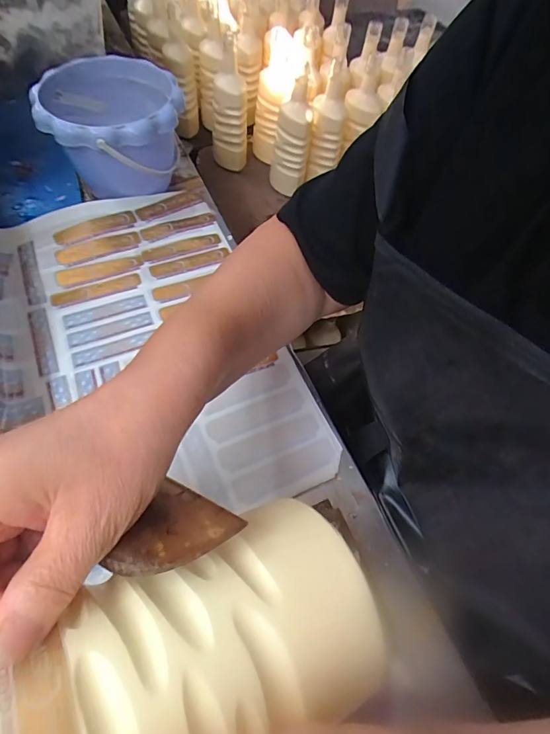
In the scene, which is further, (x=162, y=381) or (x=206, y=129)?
(x=206, y=129)

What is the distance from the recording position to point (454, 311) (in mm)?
222

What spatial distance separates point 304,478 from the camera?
365 mm

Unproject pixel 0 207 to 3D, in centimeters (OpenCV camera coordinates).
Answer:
(-32.4, -18.8, 49.9)

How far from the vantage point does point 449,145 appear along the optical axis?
0.763ft

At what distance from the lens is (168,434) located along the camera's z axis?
19.3 centimetres

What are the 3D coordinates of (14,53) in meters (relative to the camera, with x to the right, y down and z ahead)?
(-0.353, -0.424, 0.571)

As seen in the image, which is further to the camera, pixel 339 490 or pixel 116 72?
pixel 116 72

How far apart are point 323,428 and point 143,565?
0.773ft

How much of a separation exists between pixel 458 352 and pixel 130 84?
49.3 cm

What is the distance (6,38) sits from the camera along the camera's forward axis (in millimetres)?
551

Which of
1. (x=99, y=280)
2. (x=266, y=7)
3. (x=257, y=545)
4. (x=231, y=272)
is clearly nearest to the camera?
(x=257, y=545)

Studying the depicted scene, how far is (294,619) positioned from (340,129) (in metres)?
0.952

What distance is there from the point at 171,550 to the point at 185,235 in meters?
0.402

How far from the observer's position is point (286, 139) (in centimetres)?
87.9

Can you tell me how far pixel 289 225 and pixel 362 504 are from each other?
239 millimetres

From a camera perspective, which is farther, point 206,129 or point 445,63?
point 206,129

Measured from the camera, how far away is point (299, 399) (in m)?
0.405

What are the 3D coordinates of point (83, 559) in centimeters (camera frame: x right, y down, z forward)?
(-7.6, 7.7, 16.8)

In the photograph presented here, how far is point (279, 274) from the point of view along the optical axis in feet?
1.016

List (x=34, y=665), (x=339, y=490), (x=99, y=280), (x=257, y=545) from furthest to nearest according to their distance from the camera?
(x=99, y=280) → (x=339, y=490) → (x=257, y=545) → (x=34, y=665)

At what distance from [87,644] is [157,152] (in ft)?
1.485

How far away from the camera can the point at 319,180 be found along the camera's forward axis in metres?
0.334
